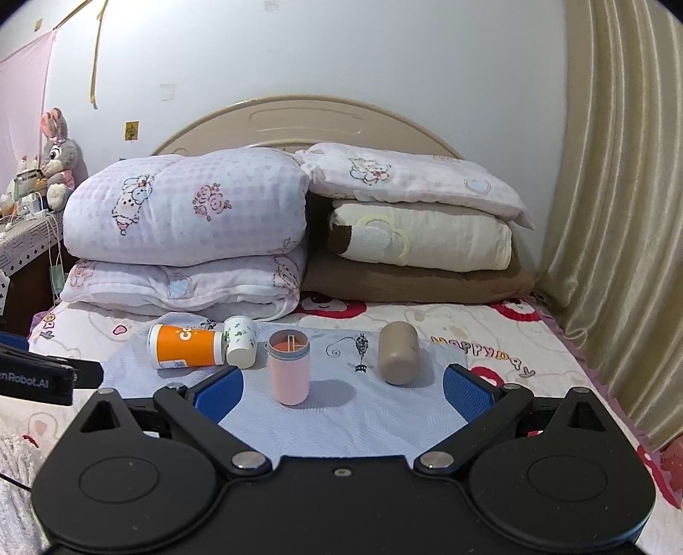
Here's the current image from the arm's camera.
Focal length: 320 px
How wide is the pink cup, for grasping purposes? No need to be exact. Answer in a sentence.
From the image, the width of the pink cup is estimated at 6 centimetres.

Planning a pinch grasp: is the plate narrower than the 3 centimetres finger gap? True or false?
I can't tell, because I don't see any plate.

